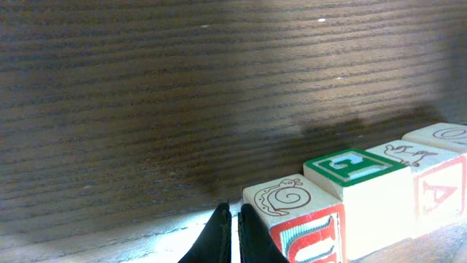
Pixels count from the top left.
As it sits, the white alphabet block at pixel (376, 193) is 2.9 centimetres tall.
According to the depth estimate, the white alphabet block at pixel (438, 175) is 9.8 centimetres from the camera.
